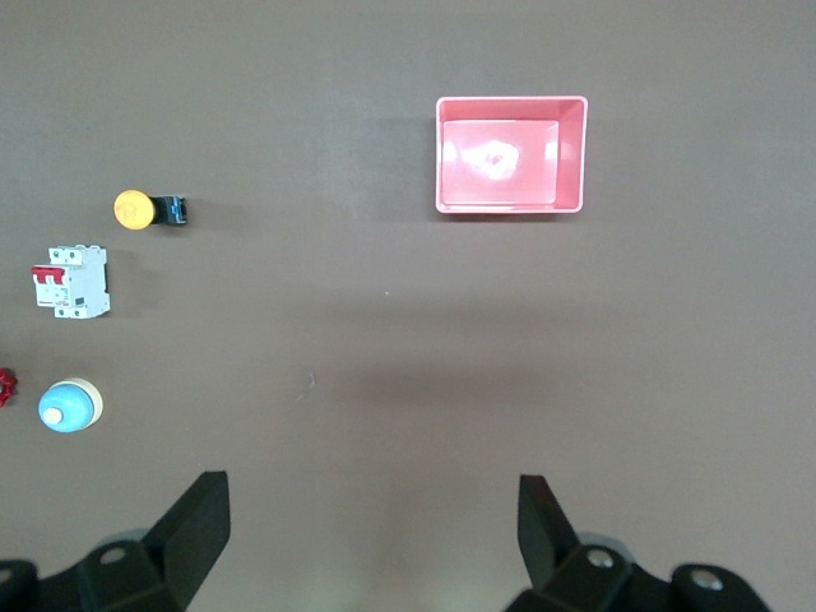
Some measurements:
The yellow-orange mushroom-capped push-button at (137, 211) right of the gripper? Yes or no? no
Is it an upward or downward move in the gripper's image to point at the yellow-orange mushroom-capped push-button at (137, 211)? up
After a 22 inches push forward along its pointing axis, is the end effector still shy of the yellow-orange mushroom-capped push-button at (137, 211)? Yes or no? no
